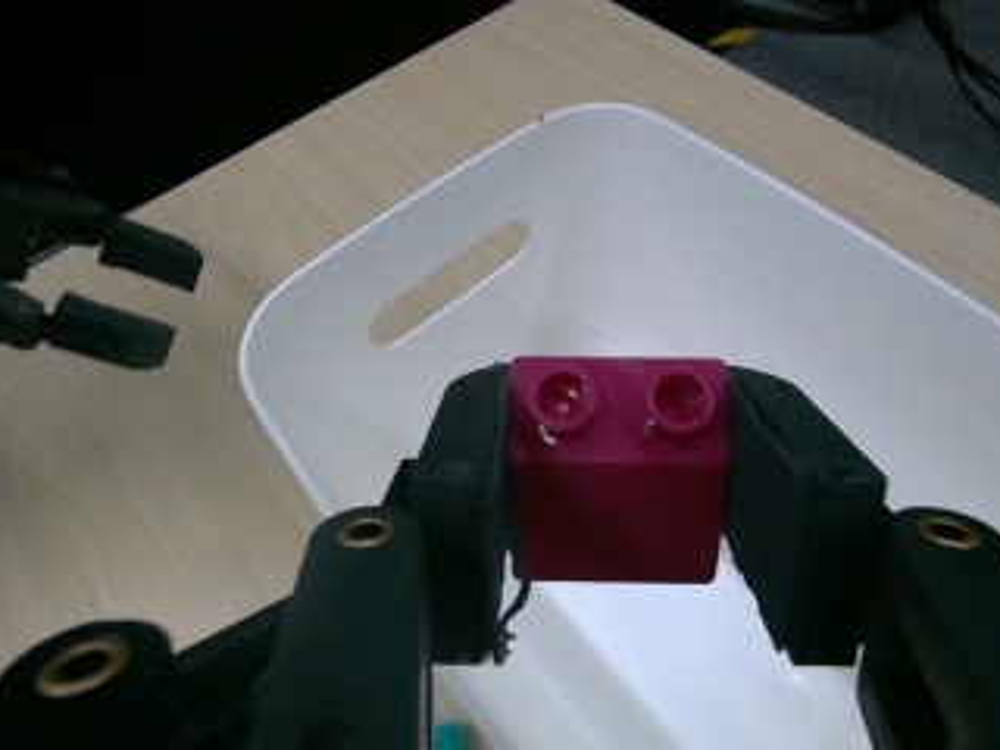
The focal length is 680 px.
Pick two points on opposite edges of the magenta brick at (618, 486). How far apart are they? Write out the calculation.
Actual span ≈ 3.4 cm
Edge pixels: (618, 360), (618, 579)
Apparent span = 579 − 360 = 219 px
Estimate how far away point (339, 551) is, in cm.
6.5
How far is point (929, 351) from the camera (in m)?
0.227
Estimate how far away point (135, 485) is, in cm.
35.6
